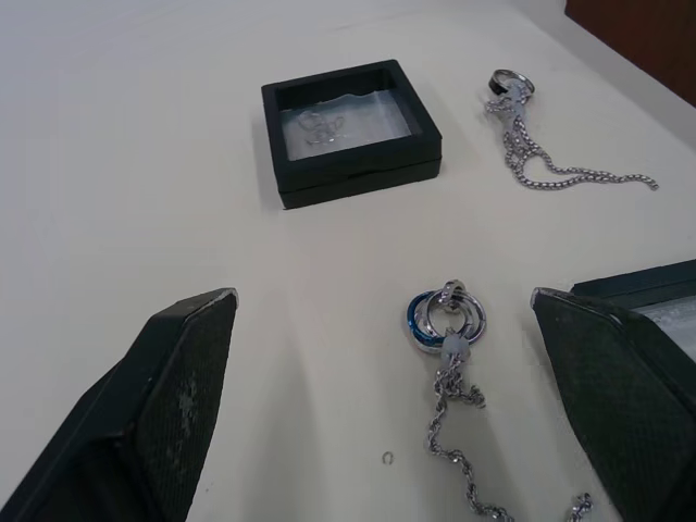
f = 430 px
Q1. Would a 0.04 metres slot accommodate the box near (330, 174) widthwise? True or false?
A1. False.

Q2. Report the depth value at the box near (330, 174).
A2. 0.17 metres.

